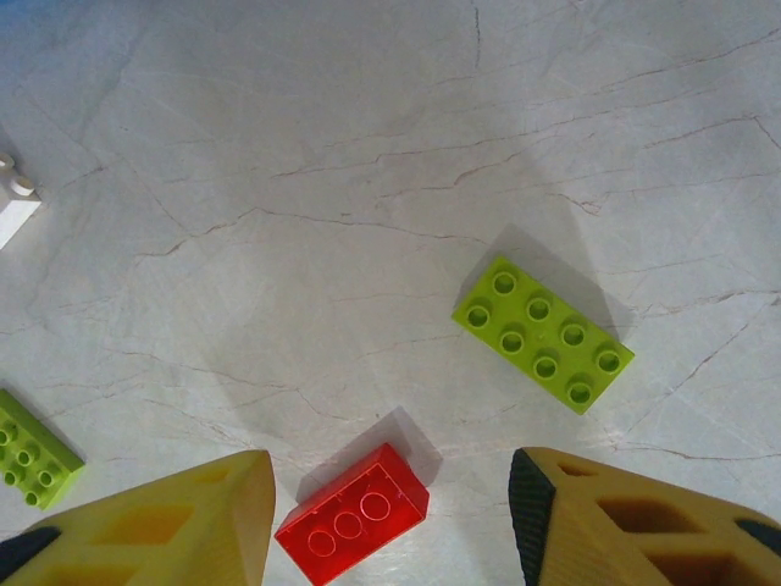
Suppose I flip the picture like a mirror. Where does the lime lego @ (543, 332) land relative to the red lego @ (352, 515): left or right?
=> Left.
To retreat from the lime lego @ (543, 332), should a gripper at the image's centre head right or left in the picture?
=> Left.
